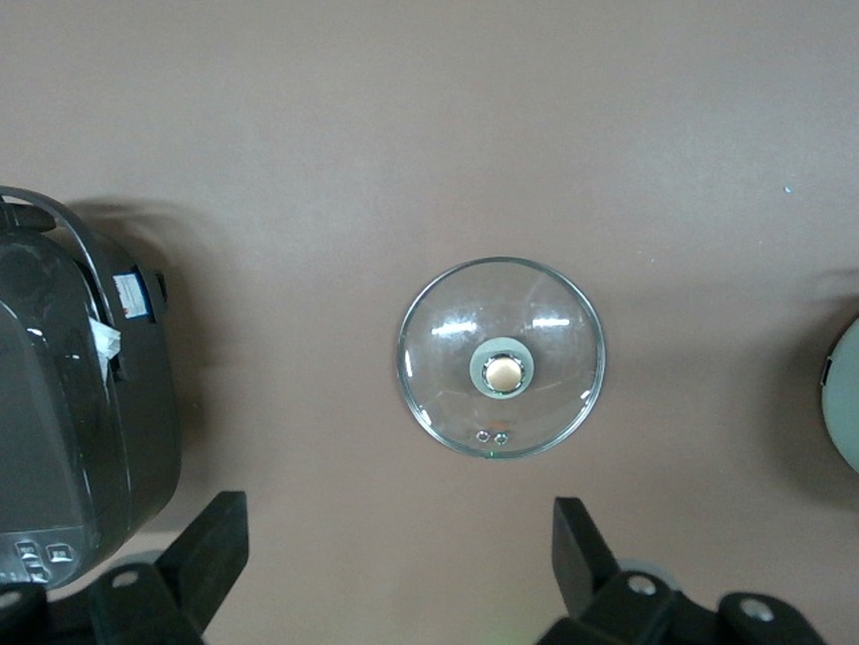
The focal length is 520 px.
the lid at pixel 502,348 offset left or right ... 8 centimeters to the right
